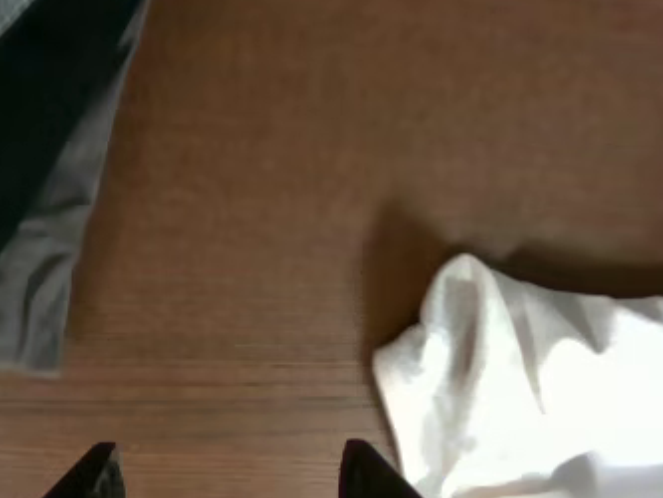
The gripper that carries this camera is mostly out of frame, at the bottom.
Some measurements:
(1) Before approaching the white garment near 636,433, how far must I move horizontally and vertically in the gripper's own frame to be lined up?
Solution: Right: 0.176 m; down: 0.127 m
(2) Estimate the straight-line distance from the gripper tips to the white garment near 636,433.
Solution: Approx. 0.263 m
